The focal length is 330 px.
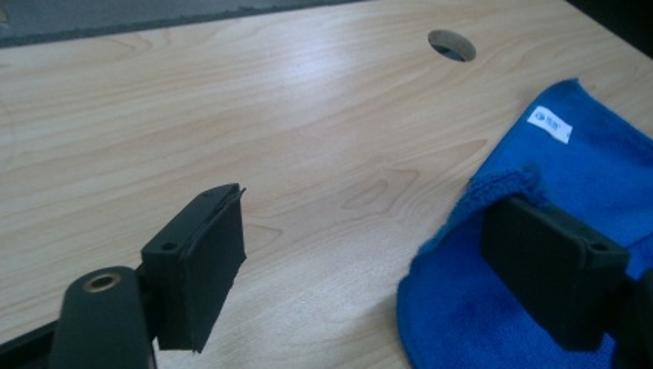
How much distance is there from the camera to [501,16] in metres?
0.374

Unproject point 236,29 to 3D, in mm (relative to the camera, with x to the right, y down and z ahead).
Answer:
(-71, -123, 265)

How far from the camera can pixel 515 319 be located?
0.555ft

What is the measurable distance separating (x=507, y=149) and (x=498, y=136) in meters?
0.017

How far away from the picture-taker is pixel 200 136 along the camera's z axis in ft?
0.661

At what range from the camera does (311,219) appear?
185 millimetres

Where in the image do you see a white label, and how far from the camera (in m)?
(552, 122), 0.268 m

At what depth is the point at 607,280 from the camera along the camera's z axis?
6.5 centimetres

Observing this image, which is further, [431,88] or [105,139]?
[431,88]

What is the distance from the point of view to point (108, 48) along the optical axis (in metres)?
0.227

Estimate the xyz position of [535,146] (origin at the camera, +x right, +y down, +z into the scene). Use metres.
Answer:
(0.159, -0.028, 0.251)

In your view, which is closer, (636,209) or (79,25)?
(636,209)

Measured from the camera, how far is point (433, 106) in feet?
0.854

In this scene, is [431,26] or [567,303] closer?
[567,303]

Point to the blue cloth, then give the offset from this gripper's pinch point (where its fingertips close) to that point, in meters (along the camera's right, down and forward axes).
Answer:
(555,191), offset (0.149, -0.001, 0.117)

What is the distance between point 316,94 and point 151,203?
5.20 inches

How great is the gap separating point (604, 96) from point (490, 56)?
118 millimetres

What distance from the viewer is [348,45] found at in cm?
28.4

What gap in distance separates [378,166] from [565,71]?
0.855 ft
